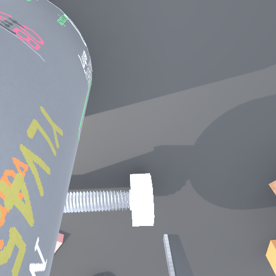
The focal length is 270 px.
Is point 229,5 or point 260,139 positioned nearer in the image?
point 229,5

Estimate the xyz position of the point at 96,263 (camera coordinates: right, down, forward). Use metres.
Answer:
(-0.033, 0.099, 0.209)

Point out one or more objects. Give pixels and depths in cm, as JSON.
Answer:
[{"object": "bolt", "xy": [120, 200], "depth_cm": 14.7}]

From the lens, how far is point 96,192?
15.0cm

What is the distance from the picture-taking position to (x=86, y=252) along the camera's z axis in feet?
0.66

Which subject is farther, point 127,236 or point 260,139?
point 127,236

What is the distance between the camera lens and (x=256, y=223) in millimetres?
191

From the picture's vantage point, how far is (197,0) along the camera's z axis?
0.11 metres

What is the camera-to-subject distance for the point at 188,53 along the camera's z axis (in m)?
0.12

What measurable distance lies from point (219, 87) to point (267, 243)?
0.445ft

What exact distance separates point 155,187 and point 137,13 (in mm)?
100

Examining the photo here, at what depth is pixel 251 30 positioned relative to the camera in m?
0.12

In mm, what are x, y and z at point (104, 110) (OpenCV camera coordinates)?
(-18, -14, 136)

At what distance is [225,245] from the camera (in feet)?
0.67

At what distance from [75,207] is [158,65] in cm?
8.7

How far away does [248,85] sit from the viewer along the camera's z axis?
5.28 inches

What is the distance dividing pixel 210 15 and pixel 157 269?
0.19m
